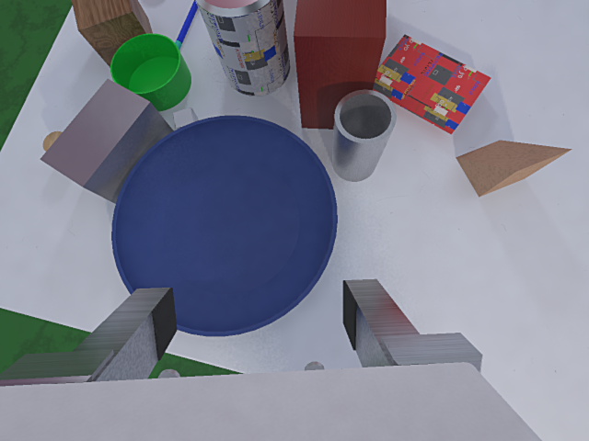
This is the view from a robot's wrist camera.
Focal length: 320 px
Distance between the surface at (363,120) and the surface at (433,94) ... 89 millimeters
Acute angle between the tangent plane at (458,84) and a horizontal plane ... 0 deg
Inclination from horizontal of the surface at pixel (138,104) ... 0 deg
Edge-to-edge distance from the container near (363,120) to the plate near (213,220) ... 13 millimeters
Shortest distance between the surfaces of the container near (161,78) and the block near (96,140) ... 6 millimeters
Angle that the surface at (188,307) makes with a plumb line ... 56 deg
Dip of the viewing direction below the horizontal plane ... 74 deg
